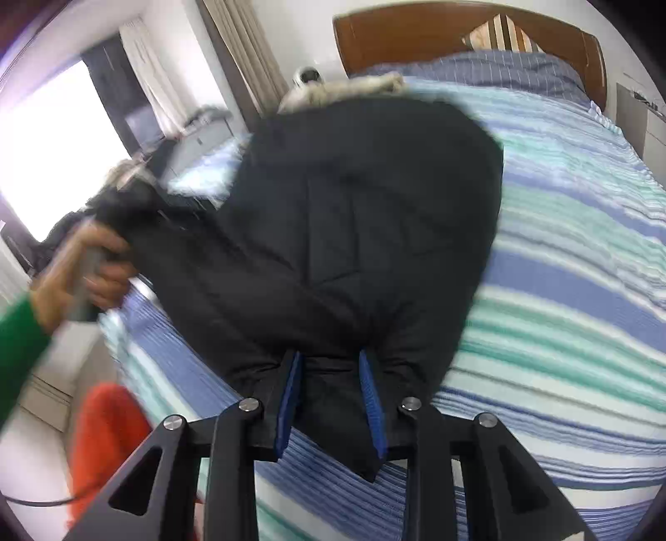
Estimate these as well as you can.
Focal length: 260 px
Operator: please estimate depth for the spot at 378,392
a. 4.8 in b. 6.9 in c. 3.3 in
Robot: c. 3.3 in
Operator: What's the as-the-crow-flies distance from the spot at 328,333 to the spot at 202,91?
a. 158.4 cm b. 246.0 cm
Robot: b. 246.0 cm
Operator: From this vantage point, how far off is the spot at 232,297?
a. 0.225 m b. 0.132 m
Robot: b. 0.132 m
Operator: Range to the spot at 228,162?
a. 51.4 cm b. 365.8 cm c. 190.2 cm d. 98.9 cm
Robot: a. 51.4 cm
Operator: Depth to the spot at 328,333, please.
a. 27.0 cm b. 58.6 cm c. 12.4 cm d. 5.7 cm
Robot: c. 12.4 cm
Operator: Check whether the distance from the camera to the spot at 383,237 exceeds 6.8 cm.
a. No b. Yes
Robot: b. Yes
